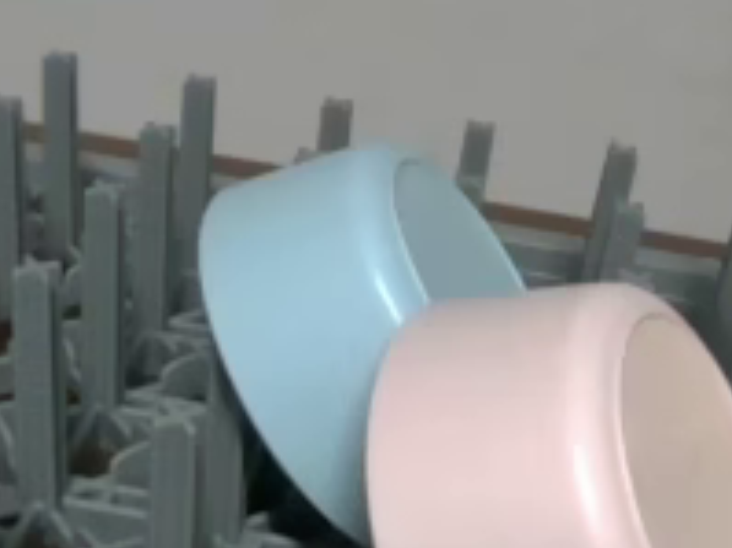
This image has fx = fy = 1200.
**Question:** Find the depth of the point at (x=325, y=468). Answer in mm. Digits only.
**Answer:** 283

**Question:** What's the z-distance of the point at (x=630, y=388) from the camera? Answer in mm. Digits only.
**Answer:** 254

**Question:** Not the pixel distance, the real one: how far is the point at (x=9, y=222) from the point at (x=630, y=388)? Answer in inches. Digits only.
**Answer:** 10.5

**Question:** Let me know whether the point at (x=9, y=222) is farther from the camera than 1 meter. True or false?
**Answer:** False

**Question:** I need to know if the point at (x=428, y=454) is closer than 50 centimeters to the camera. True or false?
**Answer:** True

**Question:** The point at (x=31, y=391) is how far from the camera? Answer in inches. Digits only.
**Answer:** 12.9

